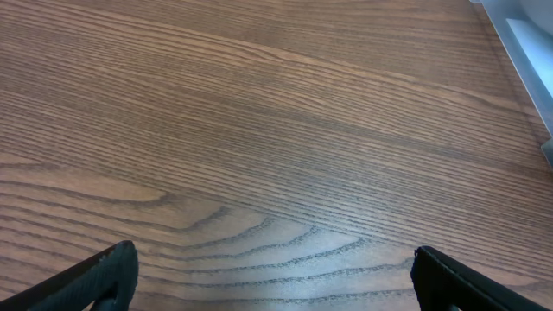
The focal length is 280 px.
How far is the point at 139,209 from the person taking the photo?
0.593 feet

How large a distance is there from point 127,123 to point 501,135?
30.8 centimetres

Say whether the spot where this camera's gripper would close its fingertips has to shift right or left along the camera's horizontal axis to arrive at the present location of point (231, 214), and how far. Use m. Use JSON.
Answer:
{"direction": "left", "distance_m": 0.030}

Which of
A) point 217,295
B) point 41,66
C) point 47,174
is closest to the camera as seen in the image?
point 217,295

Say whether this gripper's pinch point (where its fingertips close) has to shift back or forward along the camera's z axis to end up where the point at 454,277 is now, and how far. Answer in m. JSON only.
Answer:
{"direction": "back", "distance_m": 0.021}

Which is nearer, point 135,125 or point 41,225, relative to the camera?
point 41,225

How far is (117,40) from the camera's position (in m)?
0.252

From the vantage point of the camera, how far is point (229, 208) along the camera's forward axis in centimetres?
18.7

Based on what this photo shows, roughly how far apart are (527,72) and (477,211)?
180 millimetres

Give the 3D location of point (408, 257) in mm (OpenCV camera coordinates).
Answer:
(85, 66, 182)

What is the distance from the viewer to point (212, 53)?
254mm

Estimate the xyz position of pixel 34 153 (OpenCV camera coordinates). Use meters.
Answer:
(-0.169, -0.002, 0.192)

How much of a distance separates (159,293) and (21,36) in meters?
0.254

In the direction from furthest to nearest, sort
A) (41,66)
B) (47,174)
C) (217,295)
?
(41,66) > (47,174) > (217,295)

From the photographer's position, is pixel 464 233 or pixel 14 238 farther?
pixel 464 233

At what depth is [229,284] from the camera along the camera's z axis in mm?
165

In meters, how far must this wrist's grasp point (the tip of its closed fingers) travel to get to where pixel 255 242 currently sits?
0.087

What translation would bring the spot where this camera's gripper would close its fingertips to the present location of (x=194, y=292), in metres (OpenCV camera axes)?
(-0.047, 0.045, 0.066)

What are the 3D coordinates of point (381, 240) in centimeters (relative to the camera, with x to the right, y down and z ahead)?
(6.9, 5.6, 18.6)

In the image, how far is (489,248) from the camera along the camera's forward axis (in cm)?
19.0

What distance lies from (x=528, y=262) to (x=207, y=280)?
212mm

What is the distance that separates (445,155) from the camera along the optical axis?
22.4cm

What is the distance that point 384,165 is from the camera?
21.4 centimetres

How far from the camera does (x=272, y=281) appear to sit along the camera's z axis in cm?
16.8

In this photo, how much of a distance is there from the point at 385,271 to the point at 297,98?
0.480ft

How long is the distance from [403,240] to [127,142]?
0.674ft
